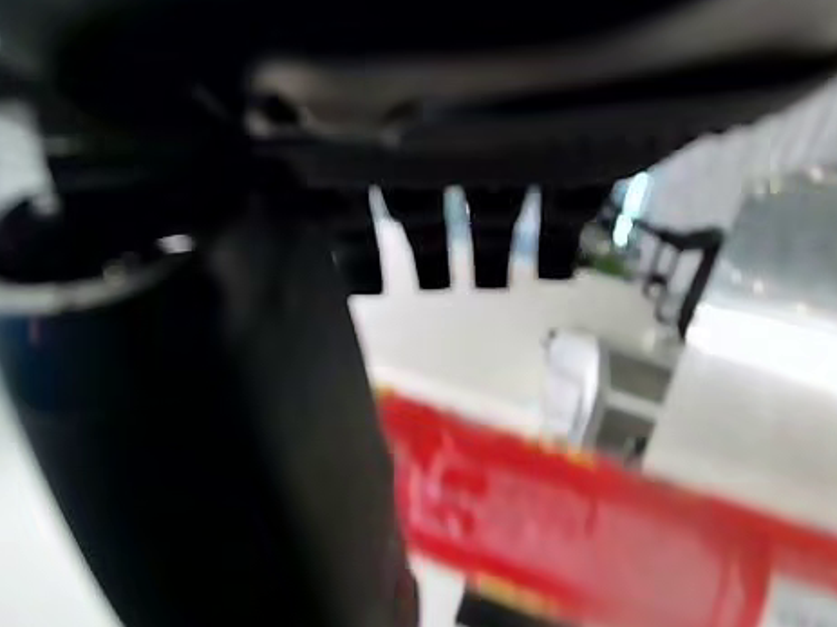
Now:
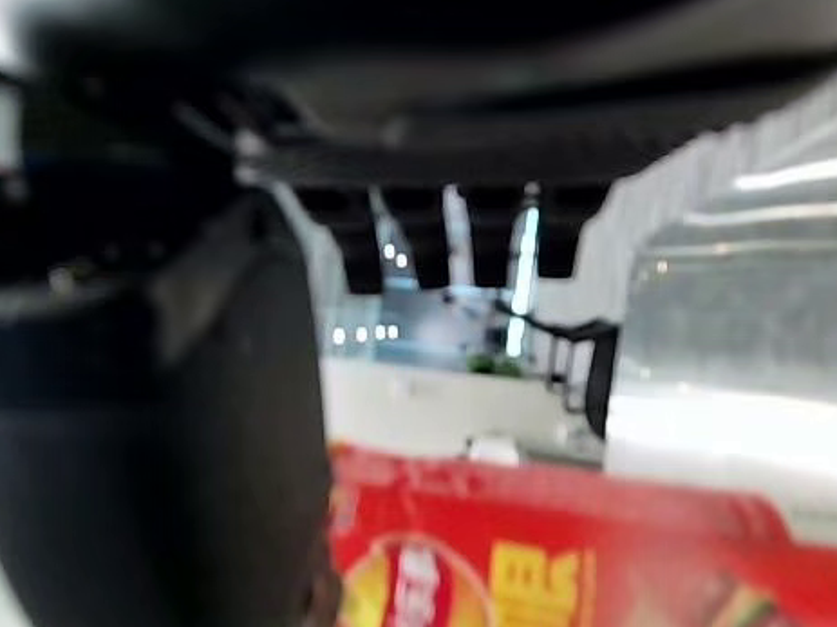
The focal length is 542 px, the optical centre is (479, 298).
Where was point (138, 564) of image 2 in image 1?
on the gripper
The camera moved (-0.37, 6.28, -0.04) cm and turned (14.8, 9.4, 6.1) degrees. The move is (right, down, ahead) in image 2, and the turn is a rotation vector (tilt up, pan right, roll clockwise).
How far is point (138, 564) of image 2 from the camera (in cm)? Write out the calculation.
In image 1: it moves with the camera, so can't triangulate
Depth by eye ≈ 6.2 cm
